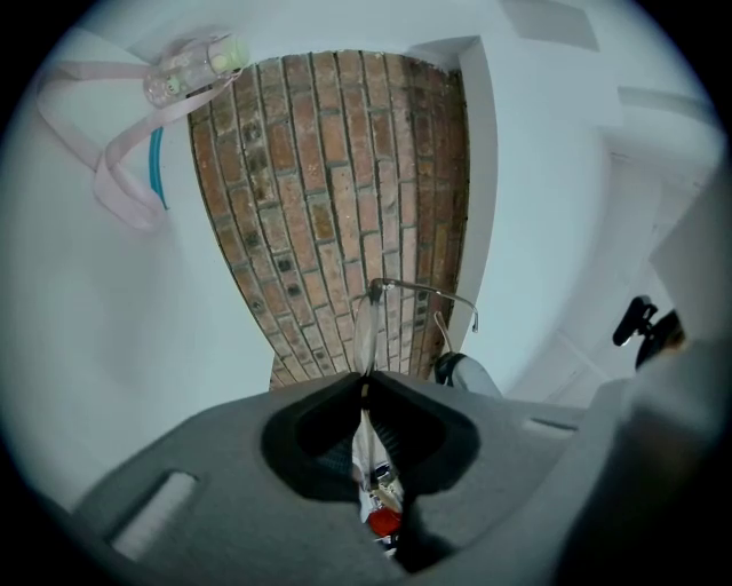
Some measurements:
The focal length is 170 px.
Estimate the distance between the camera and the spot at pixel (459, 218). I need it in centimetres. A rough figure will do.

I'd estimate 49 centimetres.

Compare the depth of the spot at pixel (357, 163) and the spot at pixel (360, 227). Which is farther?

Farther: the spot at pixel (360, 227)

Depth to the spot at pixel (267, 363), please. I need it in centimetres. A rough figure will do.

Close to 49 centimetres.

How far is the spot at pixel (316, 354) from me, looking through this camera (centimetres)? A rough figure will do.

I'd estimate 61 centimetres.

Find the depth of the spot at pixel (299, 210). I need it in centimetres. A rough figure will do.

Maybe 36 centimetres.

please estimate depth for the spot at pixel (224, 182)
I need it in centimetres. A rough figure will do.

It's roughly 28 centimetres from the lens.

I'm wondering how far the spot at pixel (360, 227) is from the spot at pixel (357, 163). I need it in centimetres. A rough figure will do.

15 centimetres

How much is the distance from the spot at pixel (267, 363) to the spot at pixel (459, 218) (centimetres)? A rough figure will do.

Just about 77 centimetres.

